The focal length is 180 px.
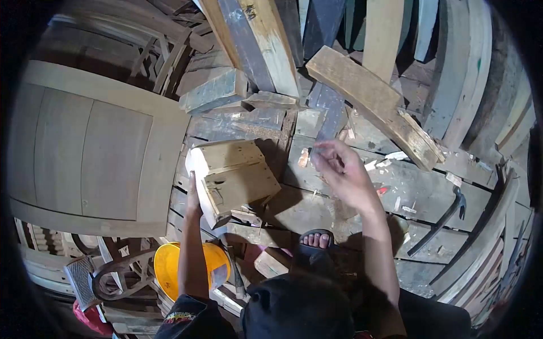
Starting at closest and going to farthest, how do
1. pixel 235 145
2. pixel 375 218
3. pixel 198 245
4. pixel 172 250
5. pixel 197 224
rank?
1. pixel 375 218
2. pixel 198 245
3. pixel 197 224
4. pixel 235 145
5. pixel 172 250

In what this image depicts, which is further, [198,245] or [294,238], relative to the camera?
[294,238]

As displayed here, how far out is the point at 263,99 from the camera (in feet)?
1.923

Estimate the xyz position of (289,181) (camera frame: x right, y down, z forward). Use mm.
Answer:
(62, 43, 618)

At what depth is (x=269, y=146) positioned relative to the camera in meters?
0.658

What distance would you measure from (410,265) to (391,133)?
19.07 inches

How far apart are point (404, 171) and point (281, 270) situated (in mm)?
557

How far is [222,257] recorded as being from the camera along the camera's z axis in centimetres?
66.8

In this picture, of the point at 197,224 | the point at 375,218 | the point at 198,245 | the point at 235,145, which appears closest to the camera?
the point at 375,218

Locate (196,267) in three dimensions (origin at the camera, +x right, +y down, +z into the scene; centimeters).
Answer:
(-19.6, 25.5, 37.3)

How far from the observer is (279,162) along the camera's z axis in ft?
2.093

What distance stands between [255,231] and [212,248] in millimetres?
214

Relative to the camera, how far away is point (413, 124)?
1.216 ft

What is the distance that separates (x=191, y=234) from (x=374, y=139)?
2.102ft

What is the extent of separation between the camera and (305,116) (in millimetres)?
607

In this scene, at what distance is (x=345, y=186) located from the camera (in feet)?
0.837

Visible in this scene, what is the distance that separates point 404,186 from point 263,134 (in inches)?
21.76

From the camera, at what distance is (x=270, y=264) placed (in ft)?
1.896

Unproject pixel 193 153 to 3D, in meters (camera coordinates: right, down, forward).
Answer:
(-0.230, -0.048, 0.479)

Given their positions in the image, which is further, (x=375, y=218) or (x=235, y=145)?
(x=235, y=145)

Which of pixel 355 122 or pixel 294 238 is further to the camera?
pixel 294 238

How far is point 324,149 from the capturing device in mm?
323

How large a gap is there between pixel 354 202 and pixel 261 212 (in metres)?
0.449
